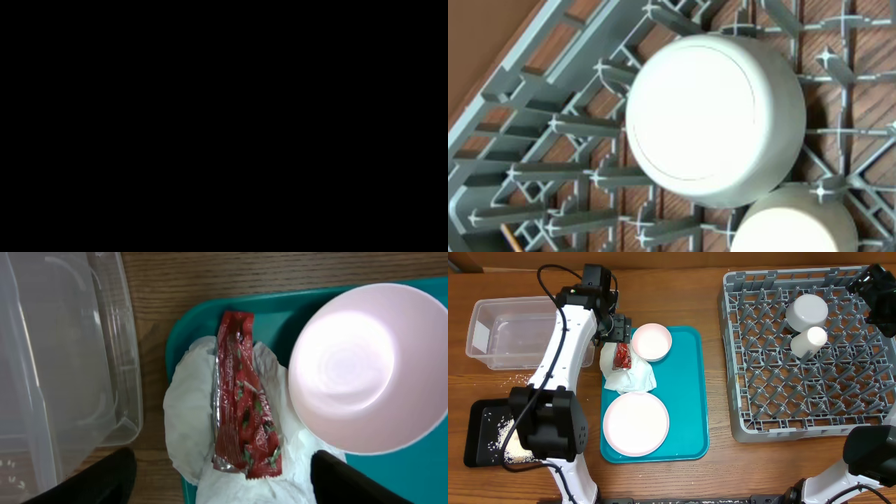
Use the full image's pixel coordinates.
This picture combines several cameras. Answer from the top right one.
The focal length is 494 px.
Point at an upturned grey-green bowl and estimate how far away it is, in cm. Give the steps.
Position in the image: (714, 119)
Endpoints: (626, 121), (805, 121)
Size in the image = 805 − 626 = 179 px
Physical size ≈ 11.3 cm
Depth = focal length × physical size / size in the image = 494 × 11.3 / 179 = 31.2 cm
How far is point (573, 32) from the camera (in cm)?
38.8
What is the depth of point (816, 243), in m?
0.252
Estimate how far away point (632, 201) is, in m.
0.423
